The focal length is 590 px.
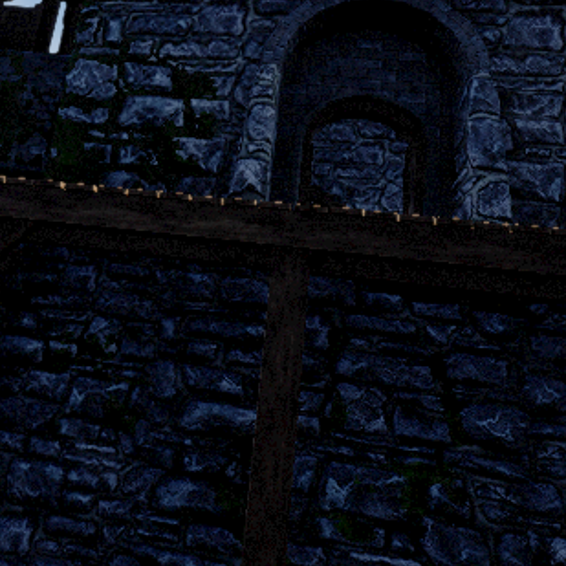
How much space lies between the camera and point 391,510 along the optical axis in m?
7.29

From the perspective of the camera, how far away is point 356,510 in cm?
723

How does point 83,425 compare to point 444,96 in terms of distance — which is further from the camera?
point 444,96

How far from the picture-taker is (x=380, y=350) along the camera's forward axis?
25.5 feet

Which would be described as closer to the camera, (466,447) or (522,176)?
(466,447)

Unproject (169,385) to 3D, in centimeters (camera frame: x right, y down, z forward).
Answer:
(-145, 123, 756)

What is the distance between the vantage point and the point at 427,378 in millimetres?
7692

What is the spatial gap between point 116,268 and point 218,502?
3.15 m

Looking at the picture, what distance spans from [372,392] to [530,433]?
1796 mm

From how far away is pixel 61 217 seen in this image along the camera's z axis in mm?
5482

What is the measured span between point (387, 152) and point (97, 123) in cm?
1011

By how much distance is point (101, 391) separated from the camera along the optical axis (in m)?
7.52

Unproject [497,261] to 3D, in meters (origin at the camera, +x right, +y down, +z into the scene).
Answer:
(1.82, -0.24, 5.39)

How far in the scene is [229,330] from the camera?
7.70 m

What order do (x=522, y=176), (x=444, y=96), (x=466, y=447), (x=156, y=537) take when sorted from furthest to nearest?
1. (x=444, y=96)
2. (x=522, y=176)
3. (x=466, y=447)
4. (x=156, y=537)

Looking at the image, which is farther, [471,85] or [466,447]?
[471,85]

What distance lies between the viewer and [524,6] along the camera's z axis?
8.77 metres

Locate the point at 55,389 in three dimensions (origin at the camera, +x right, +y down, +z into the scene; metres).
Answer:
(-2.89, 1.31, 7.48)

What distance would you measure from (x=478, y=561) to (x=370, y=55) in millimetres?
7119

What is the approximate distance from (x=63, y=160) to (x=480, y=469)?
6889 mm

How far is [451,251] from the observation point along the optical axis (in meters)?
5.40

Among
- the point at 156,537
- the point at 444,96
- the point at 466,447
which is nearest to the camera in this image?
the point at 156,537

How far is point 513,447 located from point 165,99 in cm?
649
